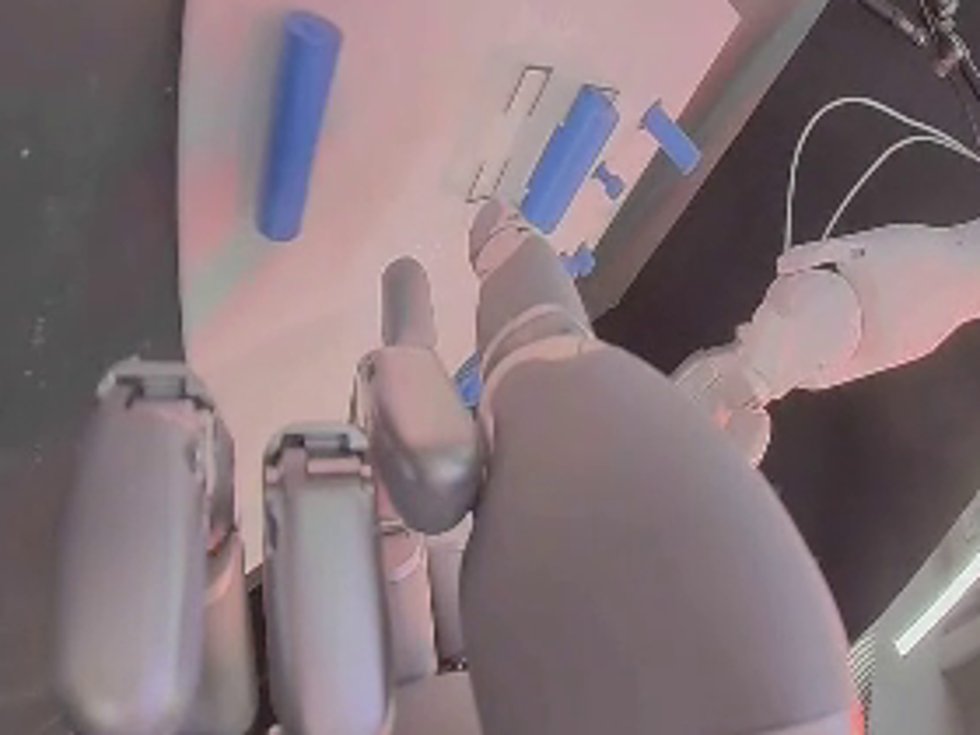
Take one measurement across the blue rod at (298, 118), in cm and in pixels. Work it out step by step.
Real size ≈ 5.0 cm
Endpoints: (281, 241), (313, 16)
Size in pixels = sqrt((313 - 281)^2 + (241 - 16)^2) = 227 px
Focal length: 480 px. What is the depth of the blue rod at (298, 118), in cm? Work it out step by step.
Distance = focal length * real size / size in pixels = 480 * 5.0 / 227 = 10.6 cm
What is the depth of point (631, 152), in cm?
33.4
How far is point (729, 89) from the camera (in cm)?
45.7
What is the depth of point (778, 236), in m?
0.724
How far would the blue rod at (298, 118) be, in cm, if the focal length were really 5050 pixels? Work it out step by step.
Distance = focal length * real size / size in pixels = 5050 * 5.0 / 227 = 111.2 cm
